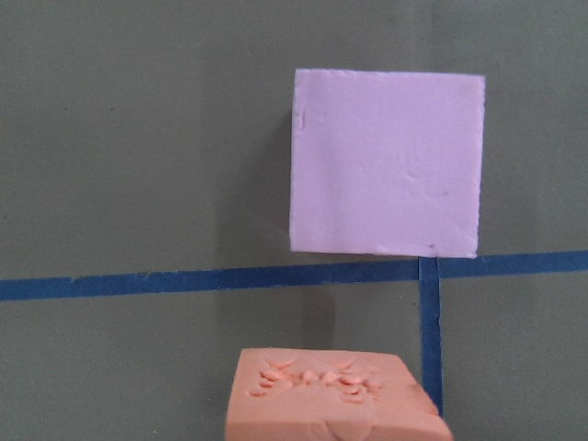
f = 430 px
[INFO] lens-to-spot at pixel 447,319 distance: 201 mm
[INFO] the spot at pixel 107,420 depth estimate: 201 mm
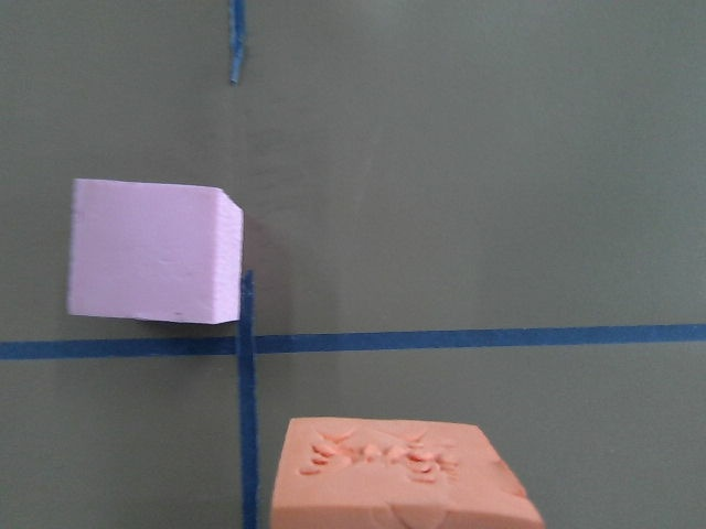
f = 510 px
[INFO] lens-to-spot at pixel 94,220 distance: 221 mm
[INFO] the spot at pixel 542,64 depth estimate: 312 mm
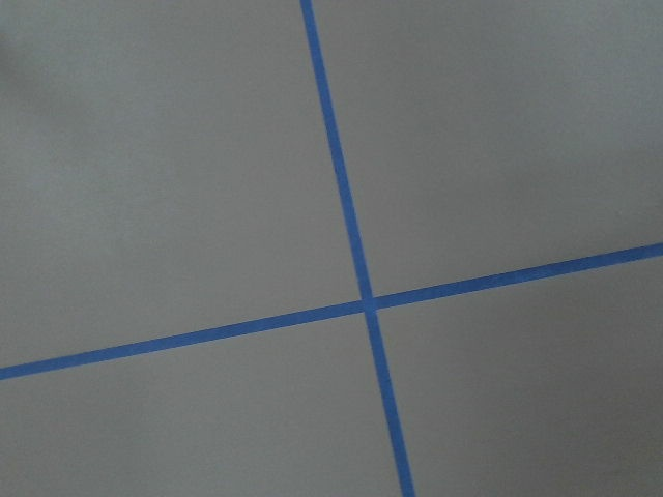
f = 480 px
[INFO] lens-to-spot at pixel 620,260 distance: 360 mm
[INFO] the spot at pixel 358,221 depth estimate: 385 mm
